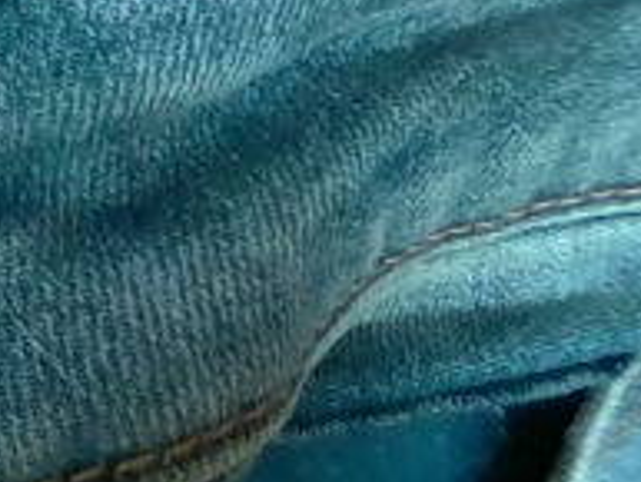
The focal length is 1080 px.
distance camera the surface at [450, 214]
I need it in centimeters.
14.1
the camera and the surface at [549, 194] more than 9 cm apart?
Yes
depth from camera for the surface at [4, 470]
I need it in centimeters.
8.8
